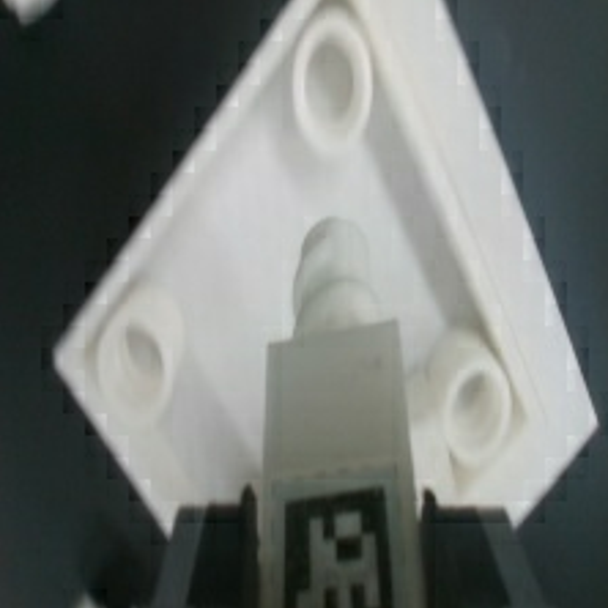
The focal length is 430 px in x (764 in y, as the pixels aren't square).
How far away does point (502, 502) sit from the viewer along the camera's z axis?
218 mm

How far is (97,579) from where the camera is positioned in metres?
0.250

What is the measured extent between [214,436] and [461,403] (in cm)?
13.0

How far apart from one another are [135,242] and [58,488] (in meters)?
0.097

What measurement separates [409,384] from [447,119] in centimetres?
8.0

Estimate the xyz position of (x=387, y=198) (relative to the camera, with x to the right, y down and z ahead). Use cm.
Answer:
(4.1, -2.9, 21.2)

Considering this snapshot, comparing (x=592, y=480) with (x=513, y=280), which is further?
(x=592, y=480)

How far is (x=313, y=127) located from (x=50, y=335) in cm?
14.6

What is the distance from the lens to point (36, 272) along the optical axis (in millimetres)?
214

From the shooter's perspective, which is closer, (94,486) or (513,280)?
(513,280)

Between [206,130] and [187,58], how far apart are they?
19mm

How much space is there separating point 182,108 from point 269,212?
4.9 cm

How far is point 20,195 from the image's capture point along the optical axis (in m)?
0.207

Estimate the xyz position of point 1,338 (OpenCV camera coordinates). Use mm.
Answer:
(-152, 10, 219)

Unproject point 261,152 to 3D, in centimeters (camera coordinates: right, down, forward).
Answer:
(-2.0, -4.1, 20.7)

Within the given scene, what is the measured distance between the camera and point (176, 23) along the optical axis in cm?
19.6

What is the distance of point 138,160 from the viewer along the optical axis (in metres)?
0.206

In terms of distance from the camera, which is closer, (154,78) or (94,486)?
(154,78)

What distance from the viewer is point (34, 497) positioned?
0.237 meters

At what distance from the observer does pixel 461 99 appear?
18.1 cm

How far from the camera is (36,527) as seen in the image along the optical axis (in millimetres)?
241
